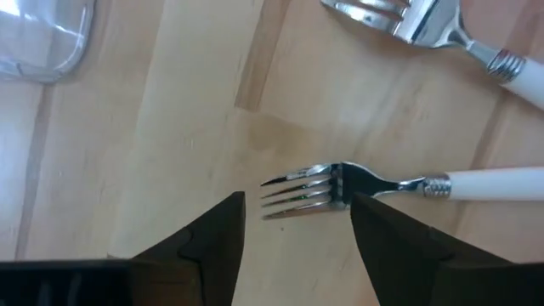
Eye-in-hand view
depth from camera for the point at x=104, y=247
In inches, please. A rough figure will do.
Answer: Approx. 6 inches
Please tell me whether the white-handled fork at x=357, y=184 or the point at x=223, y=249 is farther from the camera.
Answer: The white-handled fork at x=357, y=184
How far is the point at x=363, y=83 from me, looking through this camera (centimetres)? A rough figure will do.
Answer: Approx. 12 centimetres
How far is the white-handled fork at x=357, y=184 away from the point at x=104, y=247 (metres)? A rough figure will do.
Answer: Approx. 0.13 metres
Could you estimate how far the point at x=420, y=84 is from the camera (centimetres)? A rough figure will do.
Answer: Approx. 12 centimetres
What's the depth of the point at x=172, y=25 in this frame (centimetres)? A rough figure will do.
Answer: Approx. 13 centimetres
